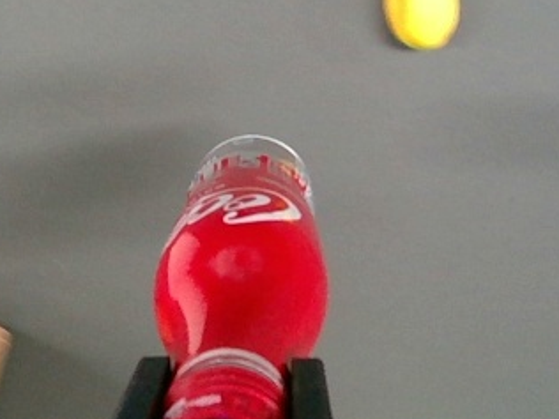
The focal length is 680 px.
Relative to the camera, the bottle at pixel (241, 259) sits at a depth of 18.2 cm.
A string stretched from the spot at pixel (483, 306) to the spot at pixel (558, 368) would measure 10.3 cm.
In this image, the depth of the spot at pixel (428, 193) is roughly 55.1 cm.
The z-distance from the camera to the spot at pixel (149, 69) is 49.9 cm.
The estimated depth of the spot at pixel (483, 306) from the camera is 60.0 cm.
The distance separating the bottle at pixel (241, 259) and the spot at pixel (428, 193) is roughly 39.1 cm.
